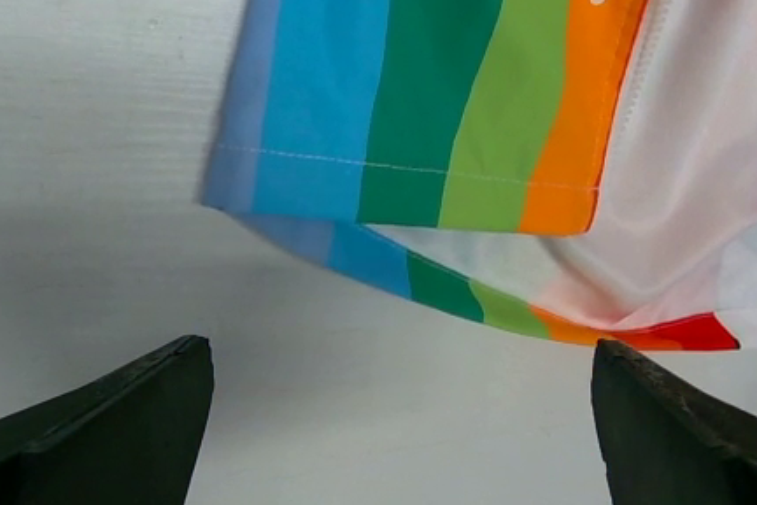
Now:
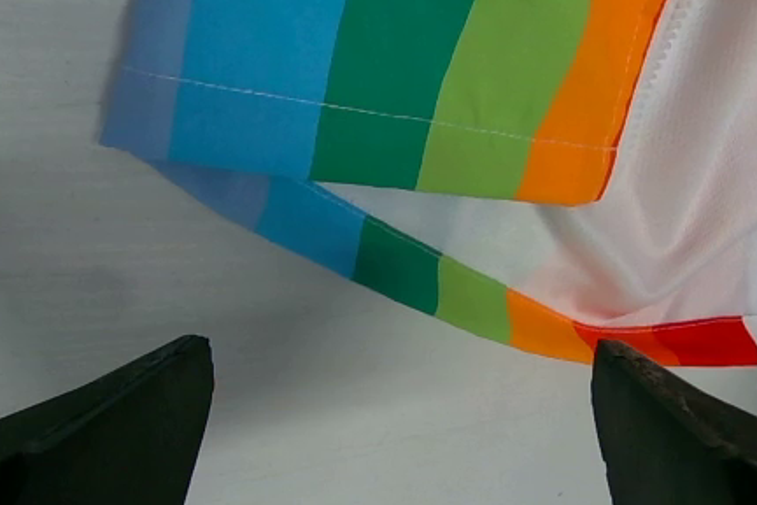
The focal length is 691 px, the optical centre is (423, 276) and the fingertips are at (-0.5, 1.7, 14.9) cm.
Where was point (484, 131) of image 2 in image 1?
[489, 178]
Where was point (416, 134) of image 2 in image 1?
[436, 182]
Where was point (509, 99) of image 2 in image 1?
[509, 150]
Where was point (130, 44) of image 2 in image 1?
[222, 128]
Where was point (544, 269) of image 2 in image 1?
[554, 286]
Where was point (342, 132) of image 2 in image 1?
[380, 184]
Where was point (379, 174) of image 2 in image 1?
[409, 215]
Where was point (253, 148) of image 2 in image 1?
[311, 198]
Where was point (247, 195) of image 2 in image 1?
[317, 238]
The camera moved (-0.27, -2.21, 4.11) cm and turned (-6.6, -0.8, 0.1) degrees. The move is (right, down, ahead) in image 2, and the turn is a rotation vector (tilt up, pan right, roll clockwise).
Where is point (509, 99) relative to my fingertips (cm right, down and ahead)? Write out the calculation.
Match in image 1: (509, 150)
Lens distortion: small
Without the rotation = (509, 150) rotated by (6.6, 0.8, -0.1) degrees = (521, 65)
Parallax in y = 65 - 99 = -34 px
Pixels from centre = 65 - 276 = -211 px
Depth = (focal length * move down - pixels from centre * move ahead) / parallax = (691 * (-2.21) - (-211) * 4.11) / (-34) = (-1527.11 - (-867.21)) / (-34) = -659.9 / (-34) = 19.4 cm
Right of the camera = (x - centre x) * depth / focal length = (509 - 423) * 19.4 / 691 = 2.4 cm
Down from the camera = (y - centre y) * depth / focal length = (99 - 276) * 19.4 / 691 = -5.0 cm
From the fingertips = (right, down, depth) - fingertips = (2.4, -5.0, 19.4) - (-0.5, 1.7, 14.9) = (2.9, -6.7, 4.5) cm
Between the fingers? no
